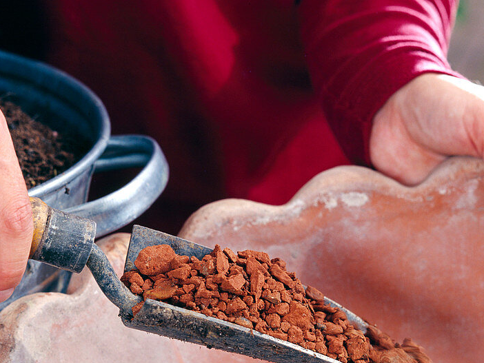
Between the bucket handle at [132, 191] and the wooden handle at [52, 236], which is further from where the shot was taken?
The bucket handle
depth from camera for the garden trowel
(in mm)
~481 millimetres
